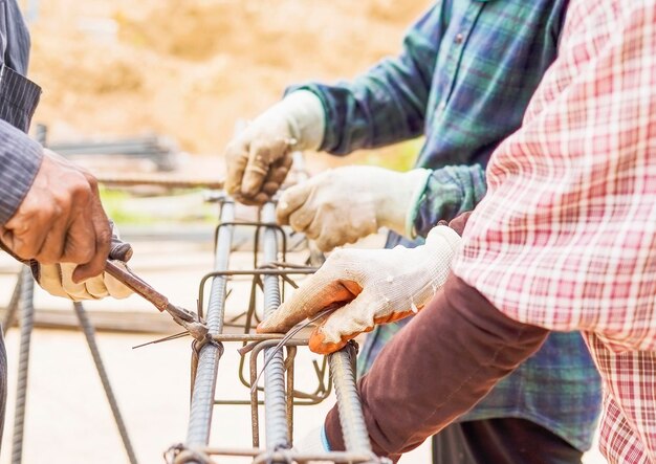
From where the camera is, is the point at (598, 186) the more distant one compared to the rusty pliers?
no

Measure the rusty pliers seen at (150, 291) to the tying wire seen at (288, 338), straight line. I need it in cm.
13.5

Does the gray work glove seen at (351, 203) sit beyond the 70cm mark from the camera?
yes

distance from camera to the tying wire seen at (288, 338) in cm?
108.8

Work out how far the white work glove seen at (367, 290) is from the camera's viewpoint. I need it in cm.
110.6

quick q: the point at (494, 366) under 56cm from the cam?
no

